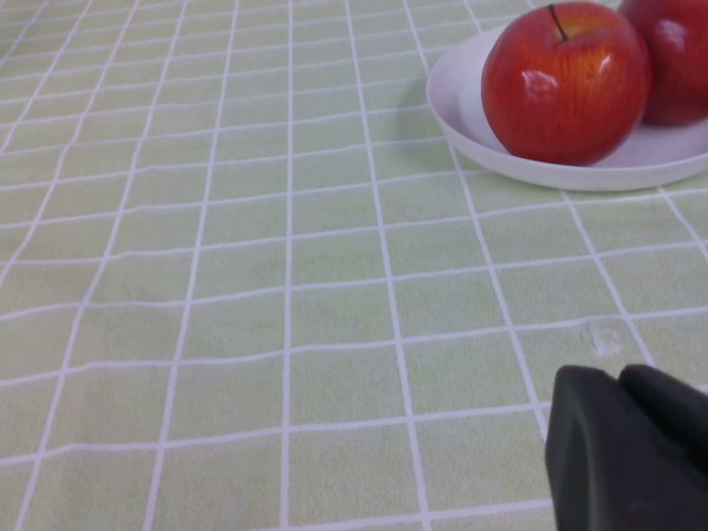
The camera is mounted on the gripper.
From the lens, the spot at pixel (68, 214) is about 0.390 metres away.
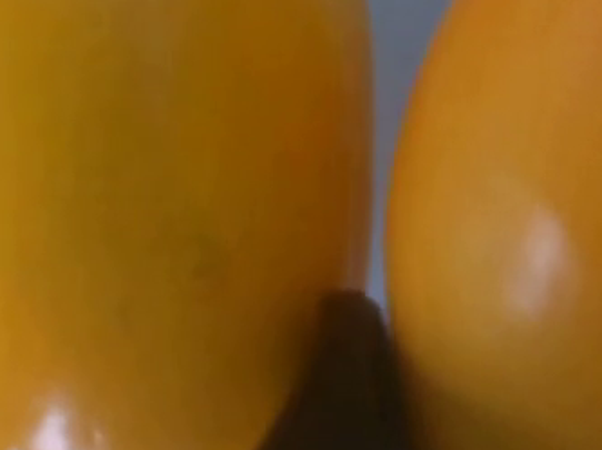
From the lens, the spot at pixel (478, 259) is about 0.091 metres away.
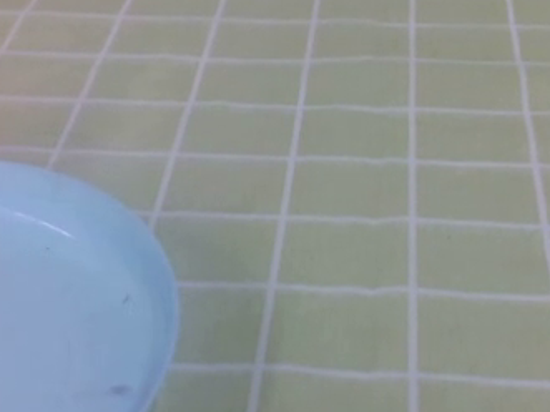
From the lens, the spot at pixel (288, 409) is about 0.309 metres away.
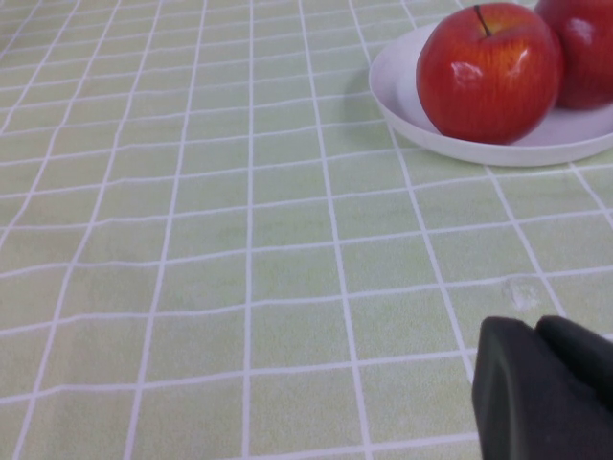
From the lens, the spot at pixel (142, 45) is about 0.543 metres away.
